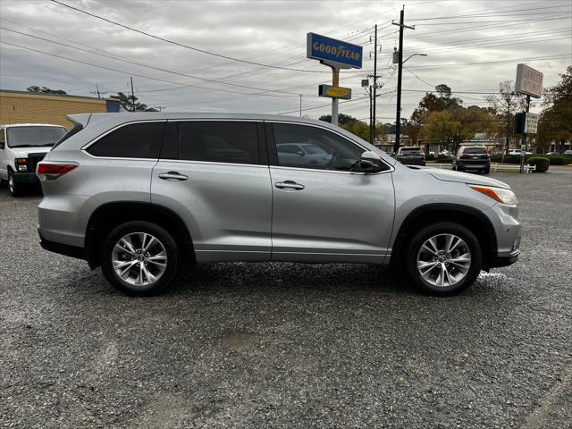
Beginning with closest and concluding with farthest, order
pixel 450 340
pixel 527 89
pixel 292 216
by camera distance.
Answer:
pixel 450 340, pixel 292 216, pixel 527 89

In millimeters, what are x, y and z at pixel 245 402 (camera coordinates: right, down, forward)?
(-250, 1155, 2609)

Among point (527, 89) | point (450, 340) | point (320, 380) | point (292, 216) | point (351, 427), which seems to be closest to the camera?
point (351, 427)

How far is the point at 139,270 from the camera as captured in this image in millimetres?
4215

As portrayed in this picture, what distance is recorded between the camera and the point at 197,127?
14.0 feet

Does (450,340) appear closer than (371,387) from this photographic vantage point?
No

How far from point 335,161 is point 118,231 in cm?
222

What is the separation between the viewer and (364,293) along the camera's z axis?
4.47m

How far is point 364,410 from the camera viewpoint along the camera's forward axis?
8.33 feet

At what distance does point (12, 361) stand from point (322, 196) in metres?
2.80

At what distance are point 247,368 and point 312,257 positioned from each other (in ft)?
4.77

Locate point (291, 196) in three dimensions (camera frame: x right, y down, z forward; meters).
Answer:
(0.06, -0.17, 4.05)

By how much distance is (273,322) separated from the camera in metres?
3.74

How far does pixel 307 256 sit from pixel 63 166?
252cm

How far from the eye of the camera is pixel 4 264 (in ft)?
17.9

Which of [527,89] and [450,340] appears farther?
[527,89]

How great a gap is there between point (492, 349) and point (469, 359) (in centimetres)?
28

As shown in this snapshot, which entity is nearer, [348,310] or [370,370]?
[370,370]

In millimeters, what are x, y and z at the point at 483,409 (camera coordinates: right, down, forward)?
(1189, 1173, 2553)

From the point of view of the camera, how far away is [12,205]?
10.7 m

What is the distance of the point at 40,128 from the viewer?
12.6 meters

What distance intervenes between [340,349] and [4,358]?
2477mm

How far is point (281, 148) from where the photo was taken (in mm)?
4207
